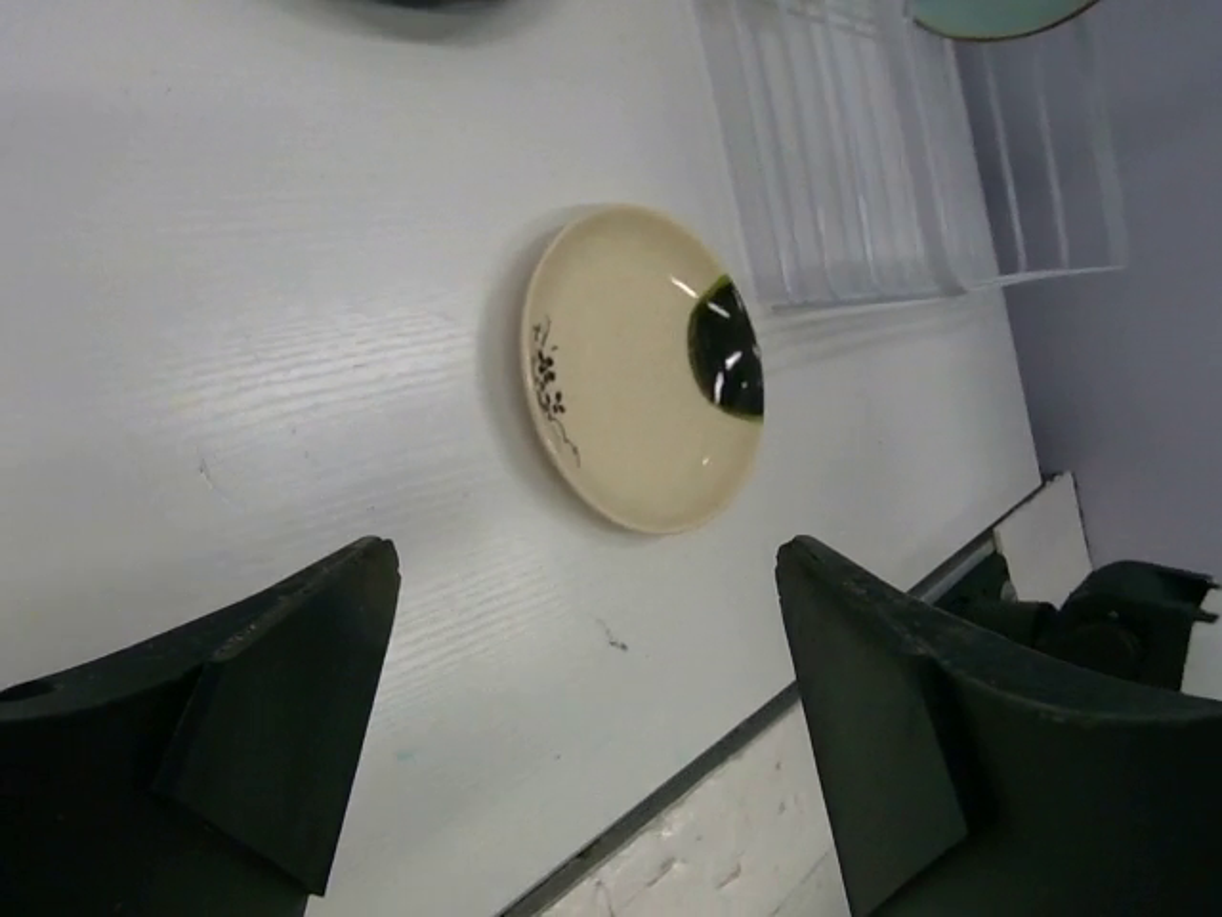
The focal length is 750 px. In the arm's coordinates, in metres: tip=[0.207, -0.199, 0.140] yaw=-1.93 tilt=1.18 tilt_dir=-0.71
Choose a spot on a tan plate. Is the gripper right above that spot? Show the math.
Tan plate: at (642, 373)
Where the gripper would land: (337, 567)
Gap right in the image ≈ 0.141 m
Gap up in the image ≈ 0.095 m
Image right, in the arm's axes = (cos(yaw), sin(yaw)) = (cos(-1.93), sin(-1.93)) = (-0.352, -0.936)
Image up, in the arm's axes = (-sin(yaw), cos(yaw)) = (0.936, -0.352)
Move = gap right × image right + gap up × image up = 0.141 × (-0.352, -0.936) + 0.095 × (0.936, -0.352) = (0.039, -0.165) m
Goal = tip + move = (0.207, -0.199) + (0.039, -0.165) = (0.246, -0.364) m
Distance to move = √(0.039² + (-0.165)²) = 0.170 m
Lined up (within 0.02 m)? 0.170 ≥ 0.02, so no
